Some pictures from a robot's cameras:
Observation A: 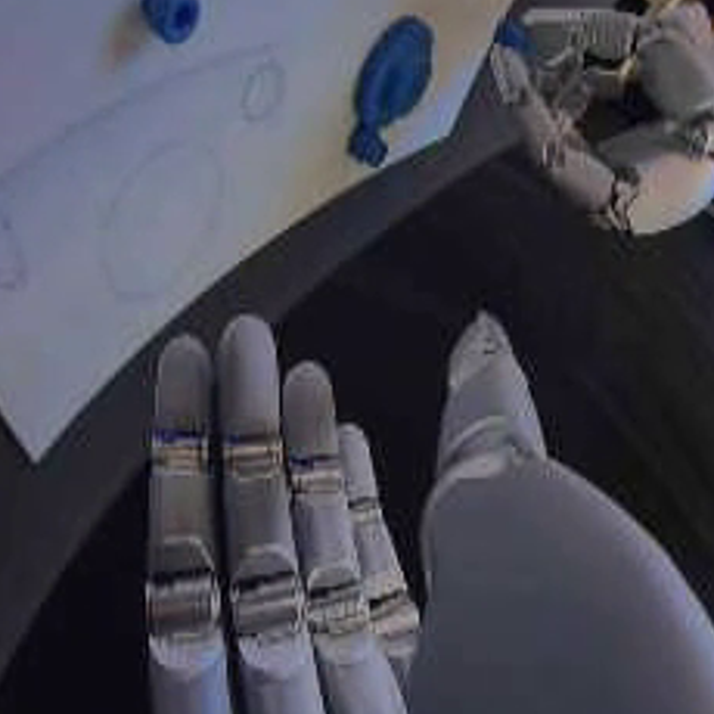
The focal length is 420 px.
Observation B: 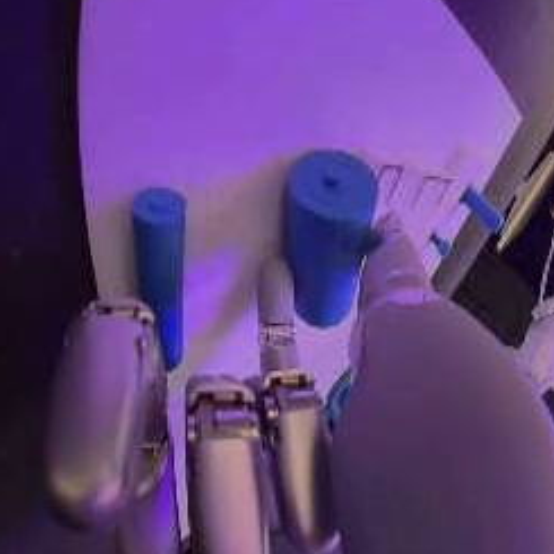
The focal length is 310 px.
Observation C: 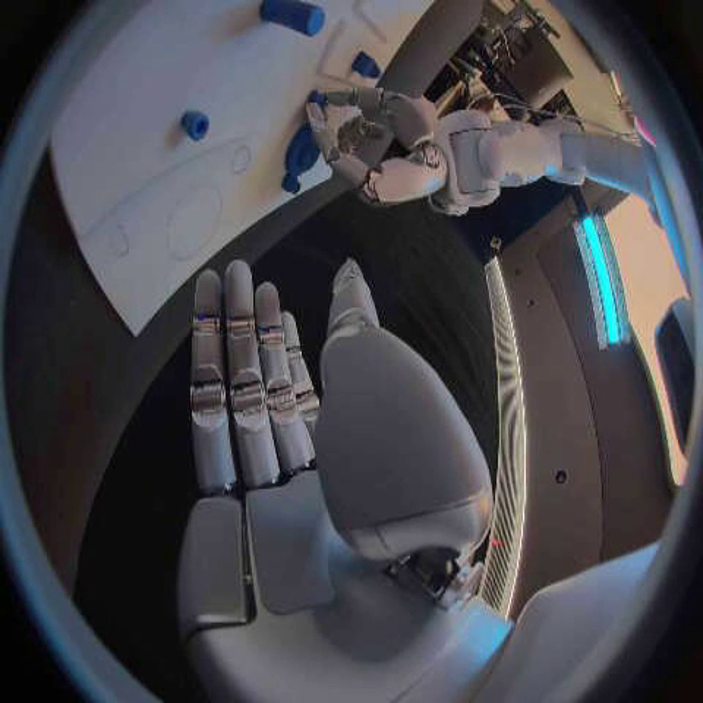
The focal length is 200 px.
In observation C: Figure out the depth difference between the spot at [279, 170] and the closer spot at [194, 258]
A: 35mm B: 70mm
A
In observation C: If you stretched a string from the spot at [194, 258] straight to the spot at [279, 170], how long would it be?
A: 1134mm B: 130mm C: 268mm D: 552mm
B
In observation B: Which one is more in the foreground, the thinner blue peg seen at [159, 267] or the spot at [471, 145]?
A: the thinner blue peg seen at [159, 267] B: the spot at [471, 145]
A
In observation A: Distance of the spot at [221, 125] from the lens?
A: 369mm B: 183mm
B
